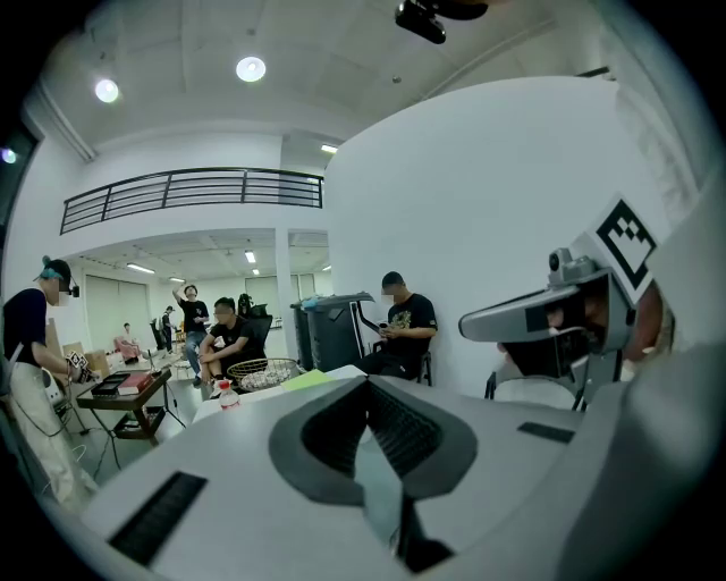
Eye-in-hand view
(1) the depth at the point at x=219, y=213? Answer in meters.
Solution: ~2.22 metres
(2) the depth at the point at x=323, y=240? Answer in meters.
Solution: ~3.89 metres
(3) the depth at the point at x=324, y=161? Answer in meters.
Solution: ~4.57 metres
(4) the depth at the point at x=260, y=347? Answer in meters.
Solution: ~1.68 metres
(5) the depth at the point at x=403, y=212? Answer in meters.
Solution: ~1.54 metres
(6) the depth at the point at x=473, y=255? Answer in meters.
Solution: ~1.06 metres
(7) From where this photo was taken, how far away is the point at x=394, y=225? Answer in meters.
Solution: ~1.66 metres
